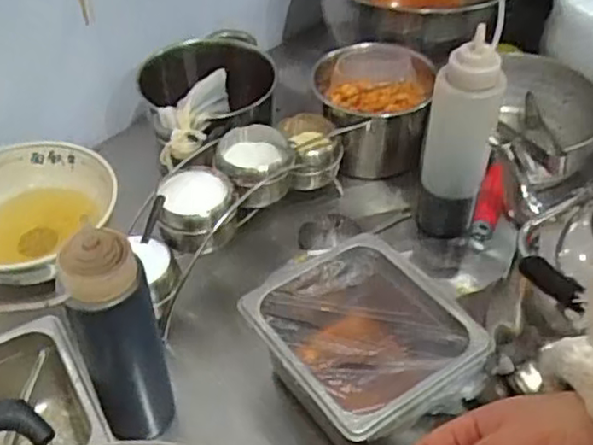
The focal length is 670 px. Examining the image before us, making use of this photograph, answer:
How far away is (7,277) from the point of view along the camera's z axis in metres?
0.679

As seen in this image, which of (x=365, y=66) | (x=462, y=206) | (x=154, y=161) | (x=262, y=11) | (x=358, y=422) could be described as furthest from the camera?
(x=262, y=11)

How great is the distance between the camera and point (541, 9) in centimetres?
97.9

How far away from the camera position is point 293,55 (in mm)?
1137

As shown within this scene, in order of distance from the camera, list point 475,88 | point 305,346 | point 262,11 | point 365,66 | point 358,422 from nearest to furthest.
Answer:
point 358,422
point 305,346
point 475,88
point 365,66
point 262,11

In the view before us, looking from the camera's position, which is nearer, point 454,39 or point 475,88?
point 475,88

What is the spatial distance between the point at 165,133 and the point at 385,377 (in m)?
0.386

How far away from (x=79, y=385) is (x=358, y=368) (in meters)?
0.236

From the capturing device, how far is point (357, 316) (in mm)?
598

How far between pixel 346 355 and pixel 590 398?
0.809 feet

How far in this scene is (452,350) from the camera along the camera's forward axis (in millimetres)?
571

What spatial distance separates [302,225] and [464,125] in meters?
0.231

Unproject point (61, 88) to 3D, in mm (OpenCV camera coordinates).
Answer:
(-365, -208, 1019)

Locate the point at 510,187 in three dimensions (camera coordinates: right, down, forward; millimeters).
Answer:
(221, -36, 709)

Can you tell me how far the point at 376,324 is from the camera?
1.938 feet

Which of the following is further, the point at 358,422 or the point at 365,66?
the point at 365,66

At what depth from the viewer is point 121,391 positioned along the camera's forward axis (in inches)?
22.65

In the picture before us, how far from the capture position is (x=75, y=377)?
550 millimetres

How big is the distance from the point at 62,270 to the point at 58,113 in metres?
0.655

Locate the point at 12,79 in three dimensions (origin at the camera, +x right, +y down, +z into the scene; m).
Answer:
(-0.433, -0.218, 0.994)

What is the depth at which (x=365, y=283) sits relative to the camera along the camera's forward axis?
2.034ft

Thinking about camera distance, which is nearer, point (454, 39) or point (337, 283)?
point (337, 283)

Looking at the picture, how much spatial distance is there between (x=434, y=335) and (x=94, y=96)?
0.694 m
